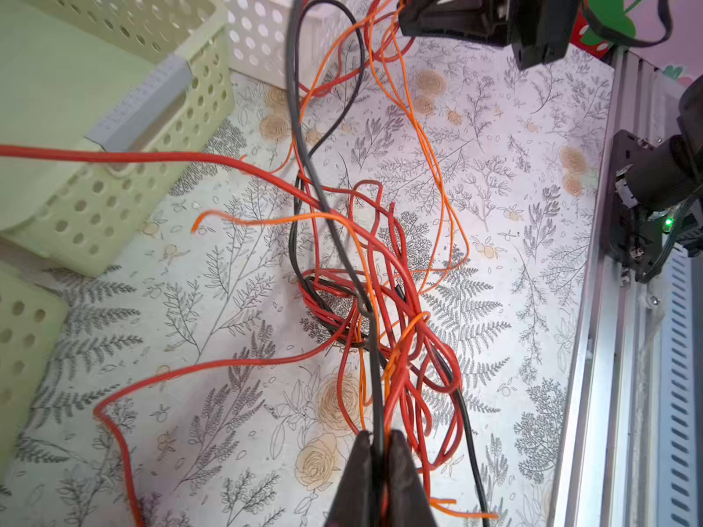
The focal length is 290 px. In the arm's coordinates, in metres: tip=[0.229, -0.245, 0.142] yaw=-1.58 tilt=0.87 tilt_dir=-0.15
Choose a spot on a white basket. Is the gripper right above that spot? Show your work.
White basket: pixel (258, 19)
Spot straight below the gripper: (378, 447)
Offset right in the picture ≈ -0.094 m
Offset up in the picture ≈ 0.307 m
Picture right, in the arm's axes = (cos(yaw), sin(yaw)) = (cos(-1.58), sin(-1.58)) = (-0.009, -1.000)
Picture up, in the arm's axes = (-sin(yaw), cos(yaw)) = (1.000, -0.009)
Move = offset right × picture right + offset up × picture up = -0.094 × (-0.009, -1.000) + 0.307 × (1.000, -0.009) = (0.308, 0.091) m
Goal = tip + move = (0.229, -0.245) + (0.308, 0.091) = (0.537, -0.154) m
Distance to move = √(0.308² + 0.091²) = 0.321 m
Lined up (within 0.02 m)? 0.321 ≥ 0.02, so no
